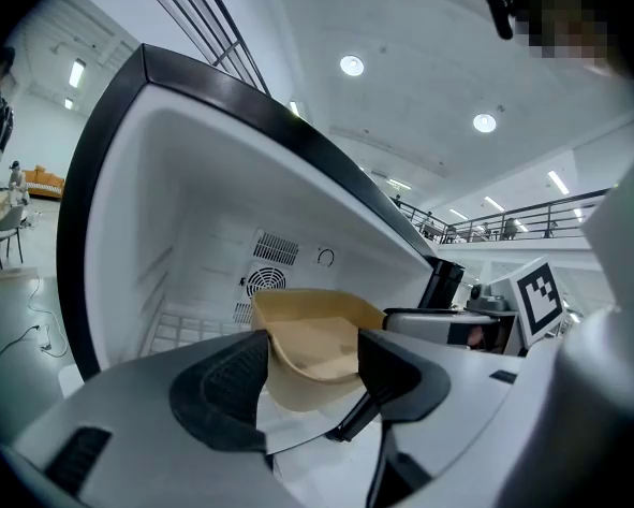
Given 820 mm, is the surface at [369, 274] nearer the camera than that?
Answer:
Yes
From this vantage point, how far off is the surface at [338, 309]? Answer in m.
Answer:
About 0.171 m.
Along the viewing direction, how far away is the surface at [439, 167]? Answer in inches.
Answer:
163.2 in from the camera.
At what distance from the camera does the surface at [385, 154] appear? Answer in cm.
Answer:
Depth: 478.7 cm.
